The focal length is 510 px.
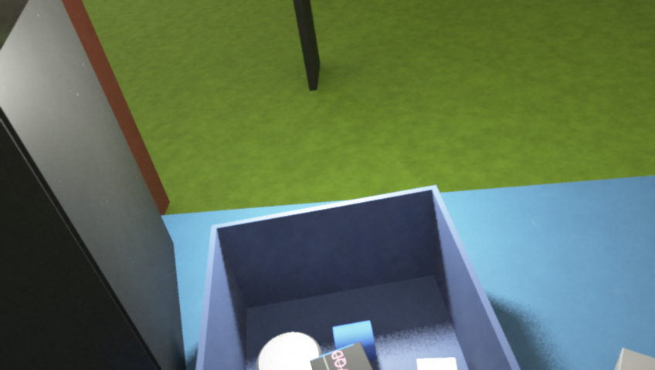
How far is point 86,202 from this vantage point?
0.494 m

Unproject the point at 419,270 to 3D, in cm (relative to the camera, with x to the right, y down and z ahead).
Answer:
(13.7, 12.8, 75.8)

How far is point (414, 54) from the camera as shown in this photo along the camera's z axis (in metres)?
2.792

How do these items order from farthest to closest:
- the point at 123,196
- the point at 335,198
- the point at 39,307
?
the point at 335,198
the point at 123,196
the point at 39,307

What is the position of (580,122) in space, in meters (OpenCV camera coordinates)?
(1.031, -0.253, 2.077)

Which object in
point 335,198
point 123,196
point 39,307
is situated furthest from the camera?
point 335,198

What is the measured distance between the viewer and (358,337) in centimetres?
64.5

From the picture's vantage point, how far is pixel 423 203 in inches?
26.65

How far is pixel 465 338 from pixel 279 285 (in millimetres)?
271

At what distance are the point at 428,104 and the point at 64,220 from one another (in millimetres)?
2084

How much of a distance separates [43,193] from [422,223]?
463mm

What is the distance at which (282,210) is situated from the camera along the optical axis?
3.085ft

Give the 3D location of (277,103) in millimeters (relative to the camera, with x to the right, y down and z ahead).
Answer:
(-251, -411, 2571)

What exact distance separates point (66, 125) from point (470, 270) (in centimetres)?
44.3

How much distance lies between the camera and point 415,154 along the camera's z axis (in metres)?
2.067

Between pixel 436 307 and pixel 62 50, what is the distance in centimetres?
57.7

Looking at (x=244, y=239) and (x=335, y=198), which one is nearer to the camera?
(x=244, y=239)

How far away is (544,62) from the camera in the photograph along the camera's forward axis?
8.237ft

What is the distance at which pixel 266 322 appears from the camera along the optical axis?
74.1cm

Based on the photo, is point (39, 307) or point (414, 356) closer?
point (39, 307)

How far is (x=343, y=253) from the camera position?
2.358 feet

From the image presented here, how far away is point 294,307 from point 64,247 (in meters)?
0.381
